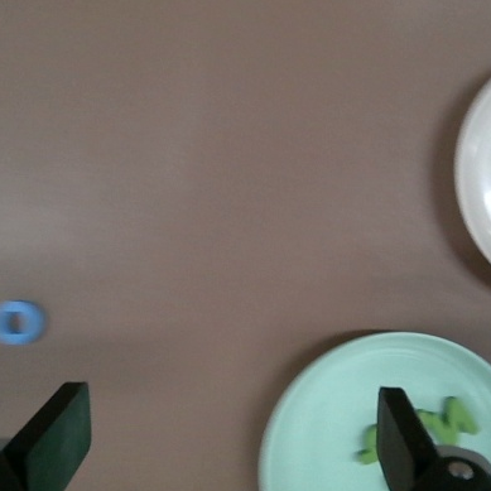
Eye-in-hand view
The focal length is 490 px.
lateral delta fingertips to the green plate near <316, 477>
a: 4.7 centimeters right
b: 4.7 centimeters left
Answer: a
Ignoring left-right and up-down, how far ahead of the fingers along the gripper's axis is the green plate near <316, 477>?
a: 82.5 centimeters
b: 17.8 centimeters
c: 38.3 centimeters
Answer: b
which way in the cam pic up or down so the jaws face the green plate near <316, 477>
a: up
b: down
Answer: b
